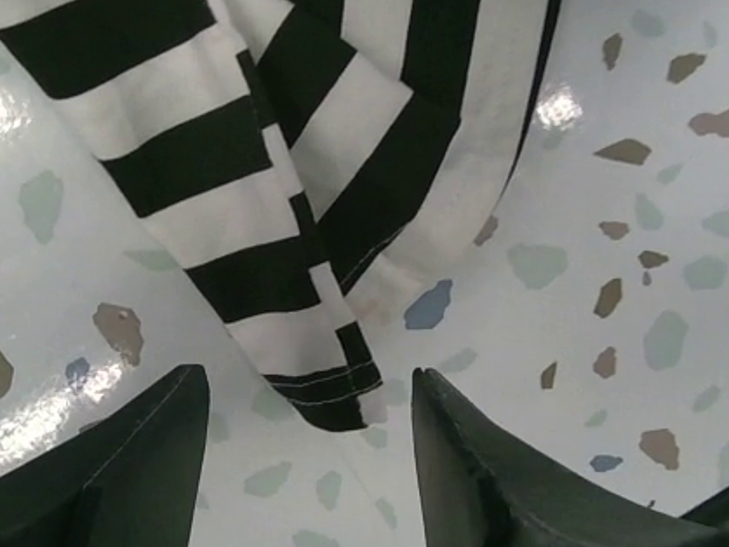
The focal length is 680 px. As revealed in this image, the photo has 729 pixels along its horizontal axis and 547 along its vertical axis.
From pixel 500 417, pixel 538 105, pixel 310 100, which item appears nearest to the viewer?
pixel 310 100

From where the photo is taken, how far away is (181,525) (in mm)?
122

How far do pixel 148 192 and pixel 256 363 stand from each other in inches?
2.27

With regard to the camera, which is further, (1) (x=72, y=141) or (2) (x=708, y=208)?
(2) (x=708, y=208)

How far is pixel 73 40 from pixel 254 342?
9.2 cm

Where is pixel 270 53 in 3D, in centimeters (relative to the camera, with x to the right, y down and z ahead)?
(-2.5, -5.8, 17.7)

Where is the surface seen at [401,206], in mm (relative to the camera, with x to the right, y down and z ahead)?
(11, -20, 200)

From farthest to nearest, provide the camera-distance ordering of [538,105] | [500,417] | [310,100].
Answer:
[500,417] > [538,105] > [310,100]

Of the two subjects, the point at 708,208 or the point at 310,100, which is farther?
the point at 708,208

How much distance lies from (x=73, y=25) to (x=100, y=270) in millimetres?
68

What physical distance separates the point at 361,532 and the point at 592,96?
15.9 centimetres

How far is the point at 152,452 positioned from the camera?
102 millimetres

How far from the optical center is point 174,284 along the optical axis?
19.8 cm

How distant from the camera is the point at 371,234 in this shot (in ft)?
0.664

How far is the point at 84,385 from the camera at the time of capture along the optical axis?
20.0cm

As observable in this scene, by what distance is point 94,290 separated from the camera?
19.4cm

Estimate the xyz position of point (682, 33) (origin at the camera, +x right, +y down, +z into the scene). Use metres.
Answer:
(0.097, -0.073, 0.208)

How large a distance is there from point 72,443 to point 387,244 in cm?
12.4

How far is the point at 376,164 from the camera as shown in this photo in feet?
0.633

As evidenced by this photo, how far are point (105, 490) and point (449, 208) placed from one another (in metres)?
0.144

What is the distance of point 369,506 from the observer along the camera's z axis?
228 mm

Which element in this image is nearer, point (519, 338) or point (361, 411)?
point (361, 411)

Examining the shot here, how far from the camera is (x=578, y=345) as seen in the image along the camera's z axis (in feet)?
0.746
